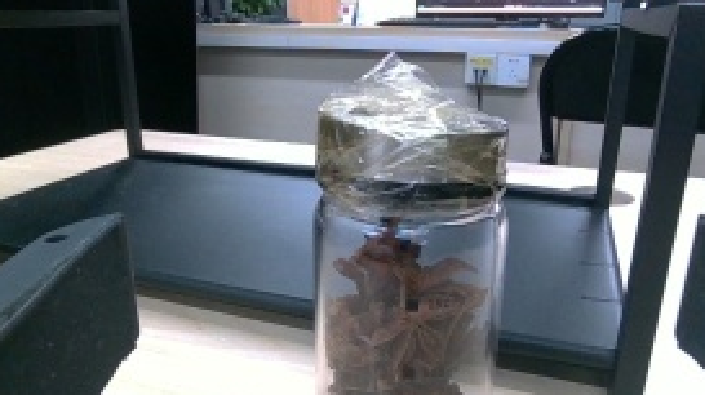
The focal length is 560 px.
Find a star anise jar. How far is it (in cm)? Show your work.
Pixel: (411, 228)
Opposite edges: (316, 268), (499, 268)
Apparent size = 499 - 316 = 183 px
Physical size ≈ 6.2 cm
Depth = focal length · physical size / apparent size = 560 · 6.2 / 183 = 19.0 cm
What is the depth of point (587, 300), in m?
0.31
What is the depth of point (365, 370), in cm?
19.3
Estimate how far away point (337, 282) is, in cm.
19.0
